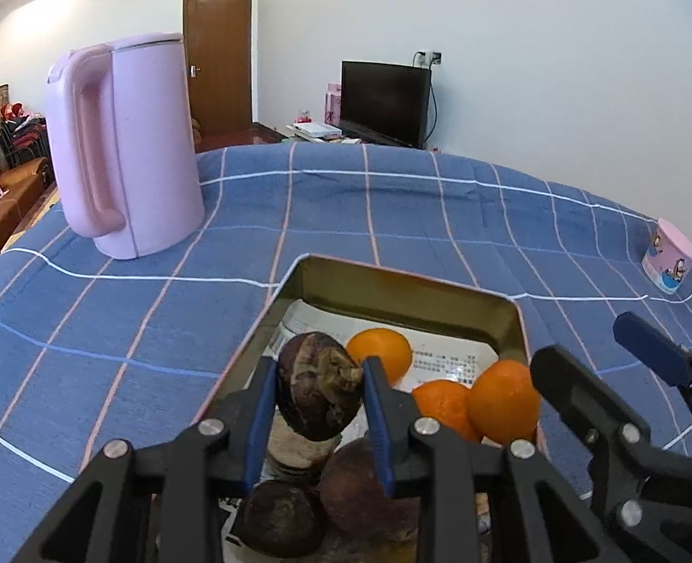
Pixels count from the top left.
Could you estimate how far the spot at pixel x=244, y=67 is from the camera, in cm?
About 331.1 centimetres from the camera.
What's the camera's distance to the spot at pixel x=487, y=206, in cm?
36.7 centimetres or so.
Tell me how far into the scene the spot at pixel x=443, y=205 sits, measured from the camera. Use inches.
14.3 inches.
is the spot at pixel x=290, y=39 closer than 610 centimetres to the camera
yes
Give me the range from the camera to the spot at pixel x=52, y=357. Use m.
I'd estimate 0.158 metres.
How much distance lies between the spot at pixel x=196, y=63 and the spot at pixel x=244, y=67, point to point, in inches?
It comes to 25.3 inches.
